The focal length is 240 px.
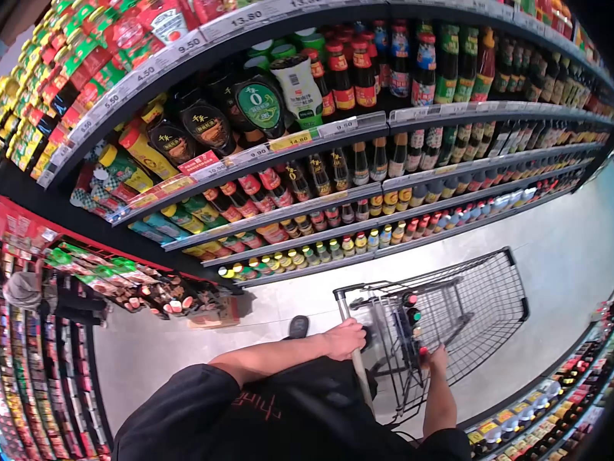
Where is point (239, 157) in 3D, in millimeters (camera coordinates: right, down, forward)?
(-154, -171, 512)

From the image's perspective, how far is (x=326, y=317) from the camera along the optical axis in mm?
1464

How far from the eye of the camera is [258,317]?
1528 mm

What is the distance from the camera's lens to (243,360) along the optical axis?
36.0 cm

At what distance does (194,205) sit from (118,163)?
0.301m

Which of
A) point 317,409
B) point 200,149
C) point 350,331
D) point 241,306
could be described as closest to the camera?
point 317,409

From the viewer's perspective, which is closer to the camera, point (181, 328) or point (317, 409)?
point (317, 409)

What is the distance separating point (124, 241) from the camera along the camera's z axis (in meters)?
0.769

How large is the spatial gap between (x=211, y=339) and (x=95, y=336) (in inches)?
75.59

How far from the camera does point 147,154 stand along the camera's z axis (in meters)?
0.439

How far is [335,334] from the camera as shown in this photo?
525 mm

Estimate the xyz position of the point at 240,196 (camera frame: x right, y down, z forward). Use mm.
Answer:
(-204, -106, 702)

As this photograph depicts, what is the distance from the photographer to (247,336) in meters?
1.488

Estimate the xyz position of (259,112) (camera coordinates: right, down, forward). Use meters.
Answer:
(-0.089, -0.233, 0.415)

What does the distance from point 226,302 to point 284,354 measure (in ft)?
3.774

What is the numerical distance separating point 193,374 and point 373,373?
1258mm

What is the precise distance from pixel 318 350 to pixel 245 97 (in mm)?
543

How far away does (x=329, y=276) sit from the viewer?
1609mm

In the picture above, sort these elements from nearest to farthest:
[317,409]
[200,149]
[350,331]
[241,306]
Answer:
[317,409] → [200,149] → [350,331] → [241,306]

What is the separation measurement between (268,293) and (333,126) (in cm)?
138.2

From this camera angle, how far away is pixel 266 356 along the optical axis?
395mm

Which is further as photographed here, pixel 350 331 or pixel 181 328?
pixel 181 328
